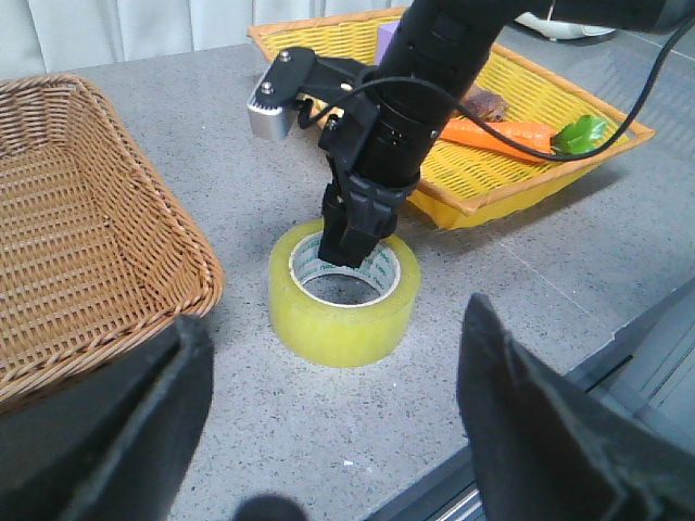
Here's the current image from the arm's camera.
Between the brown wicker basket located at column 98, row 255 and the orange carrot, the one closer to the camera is the brown wicker basket.
